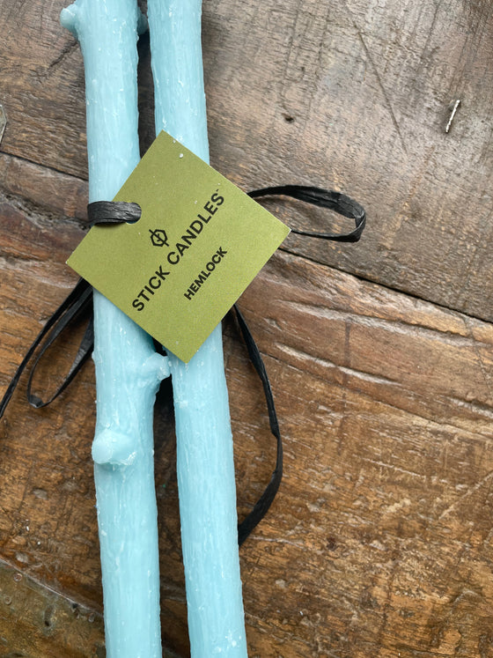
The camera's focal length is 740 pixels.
the green tag at column 180, row 247 z distance from camera (cm)	23.9
direct distance the point at column 150, row 305–the green tag at column 180, row 247 (cm)	2.1
the point at column 126, row 23 camera distance (cm)	24.0
depth at the point at column 396, row 206 (cm)	26.6
the point at column 18, row 69 depth from viewpoint (cm)	27.1
camera depth of the point at column 150, row 305 (cm)	24.0
straight-line distance the point at column 126, row 23 to the point at column 18, row 69 (cm)	5.5
